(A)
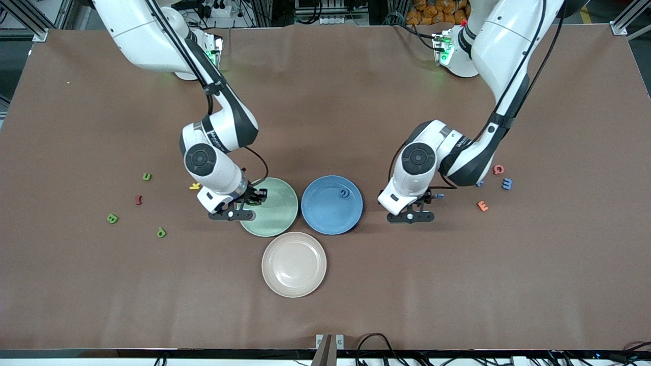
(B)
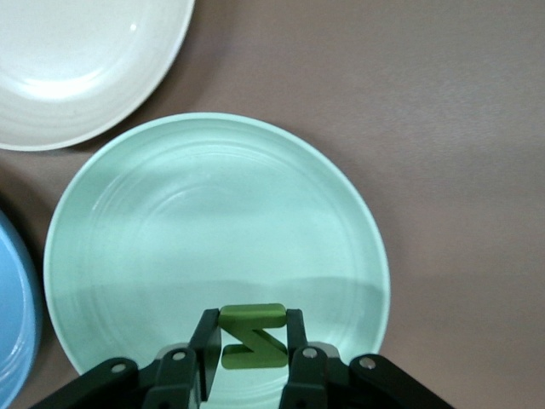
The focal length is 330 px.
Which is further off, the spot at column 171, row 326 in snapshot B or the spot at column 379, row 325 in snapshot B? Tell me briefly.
Looks like the spot at column 171, row 326 in snapshot B.
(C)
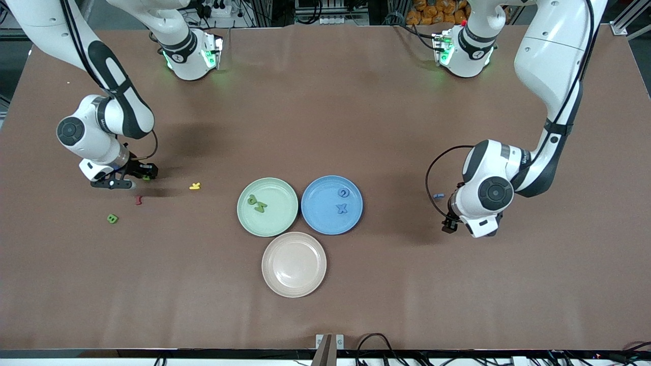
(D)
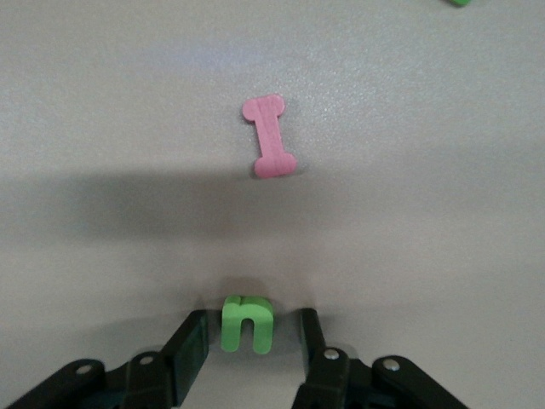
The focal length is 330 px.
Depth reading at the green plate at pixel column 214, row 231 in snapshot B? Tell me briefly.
Close to 20.8 cm.
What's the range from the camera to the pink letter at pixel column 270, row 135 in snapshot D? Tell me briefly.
13.3 cm from the camera.
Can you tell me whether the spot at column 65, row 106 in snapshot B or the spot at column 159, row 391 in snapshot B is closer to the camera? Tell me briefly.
The closer one is the spot at column 159, row 391 in snapshot B.
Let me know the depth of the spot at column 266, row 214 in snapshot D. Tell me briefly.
Close to 14.5 cm.
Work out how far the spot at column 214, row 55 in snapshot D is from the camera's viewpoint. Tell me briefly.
The camera is 13.3 cm from the spot at column 214, row 55 in snapshot D.
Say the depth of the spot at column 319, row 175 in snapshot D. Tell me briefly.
Maybe 14.3 cm.
